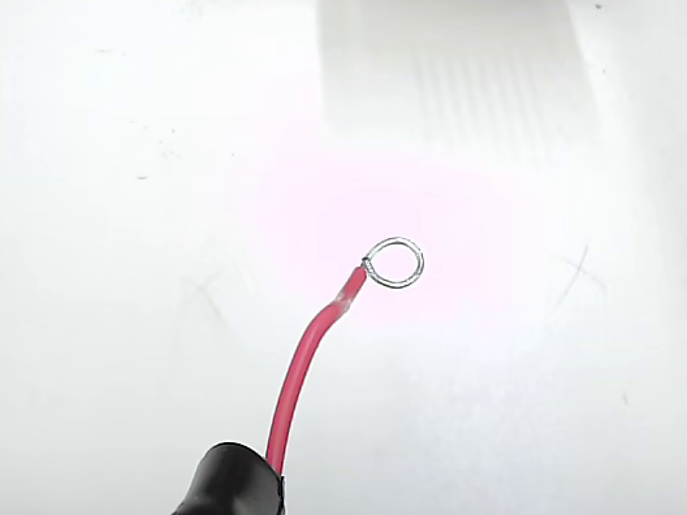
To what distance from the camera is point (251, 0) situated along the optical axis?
0.990ft

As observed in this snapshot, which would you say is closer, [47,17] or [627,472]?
[627,472]

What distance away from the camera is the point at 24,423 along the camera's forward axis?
0.768ft

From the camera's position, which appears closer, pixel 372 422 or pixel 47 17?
pixel 372 422

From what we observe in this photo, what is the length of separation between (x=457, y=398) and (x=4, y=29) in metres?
0.207

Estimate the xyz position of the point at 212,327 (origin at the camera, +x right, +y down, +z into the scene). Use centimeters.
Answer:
(-3.6, 1.9, 24.8)

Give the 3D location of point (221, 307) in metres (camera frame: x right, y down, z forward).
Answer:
(-0.034, 0.014, 0.250)

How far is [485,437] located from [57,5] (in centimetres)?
21.3

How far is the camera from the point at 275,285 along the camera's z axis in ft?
0.831

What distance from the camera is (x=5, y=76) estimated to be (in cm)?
28.8

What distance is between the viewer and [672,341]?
246 mm

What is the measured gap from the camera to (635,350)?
245mm

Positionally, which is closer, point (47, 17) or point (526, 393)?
point (526, 393)

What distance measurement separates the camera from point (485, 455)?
0.233 m

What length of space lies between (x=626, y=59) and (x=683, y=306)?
3.65 inches

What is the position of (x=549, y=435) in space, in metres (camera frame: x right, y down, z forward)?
(0.056, 0.048, 0.235)

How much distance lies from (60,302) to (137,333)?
0.086 feet

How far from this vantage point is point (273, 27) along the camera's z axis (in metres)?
0.296

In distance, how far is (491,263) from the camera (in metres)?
0.257

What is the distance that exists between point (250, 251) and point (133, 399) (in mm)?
55
